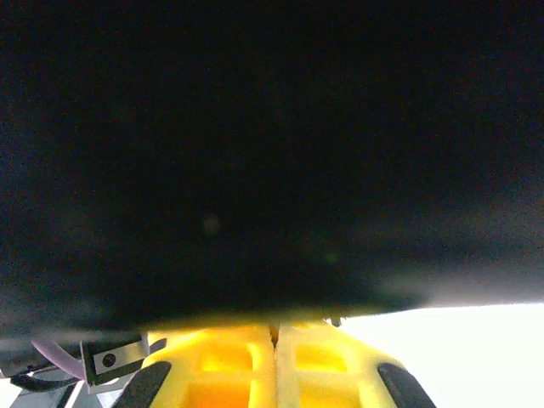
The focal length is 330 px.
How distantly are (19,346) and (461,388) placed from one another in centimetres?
22.7

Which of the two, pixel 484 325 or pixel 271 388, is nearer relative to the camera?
pixel 271 388

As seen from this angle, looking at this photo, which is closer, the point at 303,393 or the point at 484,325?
the point at 303,393

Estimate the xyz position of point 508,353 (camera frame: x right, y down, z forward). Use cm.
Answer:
(7.0, 4.4, 9.6)

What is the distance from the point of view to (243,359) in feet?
0.238

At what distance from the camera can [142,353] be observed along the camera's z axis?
16.9 cm

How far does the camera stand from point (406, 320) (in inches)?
6.83

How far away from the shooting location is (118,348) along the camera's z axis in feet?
0.536

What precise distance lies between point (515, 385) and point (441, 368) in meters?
0.051

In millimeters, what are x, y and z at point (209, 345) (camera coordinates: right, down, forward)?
(-13, 31, 71)

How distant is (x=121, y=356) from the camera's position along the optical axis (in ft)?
0.536

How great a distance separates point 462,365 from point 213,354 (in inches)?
4.09

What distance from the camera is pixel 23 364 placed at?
195 mm

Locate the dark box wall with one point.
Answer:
[256,153]

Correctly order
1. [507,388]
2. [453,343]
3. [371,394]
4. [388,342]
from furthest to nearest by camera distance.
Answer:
1. [388,342]
2. [453,343]
3. [507,388]
4. [371,394]

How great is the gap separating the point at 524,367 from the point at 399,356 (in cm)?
11.2

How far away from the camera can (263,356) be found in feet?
0.214

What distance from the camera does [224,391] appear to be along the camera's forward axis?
0.060m
